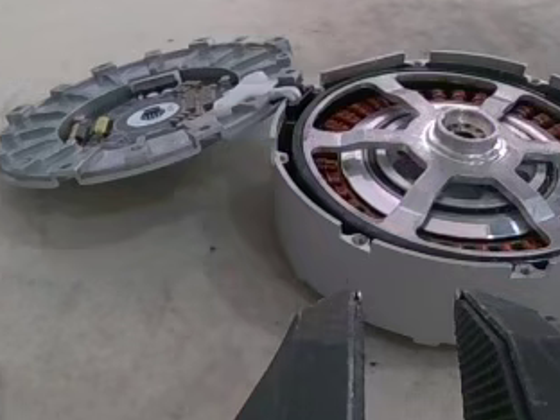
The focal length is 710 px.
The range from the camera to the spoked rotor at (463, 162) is 16.4 cm.
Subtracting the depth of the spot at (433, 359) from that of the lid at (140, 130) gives 3.5 cm.
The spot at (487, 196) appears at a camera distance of 16.0 cm.
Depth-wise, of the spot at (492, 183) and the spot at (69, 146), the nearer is the spot at (492, 183).
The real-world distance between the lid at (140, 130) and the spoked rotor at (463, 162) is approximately 8.4 cm.
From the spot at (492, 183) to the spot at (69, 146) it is 10.6 cm.
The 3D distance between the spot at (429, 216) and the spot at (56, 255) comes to 8.9 cm.
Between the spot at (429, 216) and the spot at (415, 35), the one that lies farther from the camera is the spot at (415, 35).
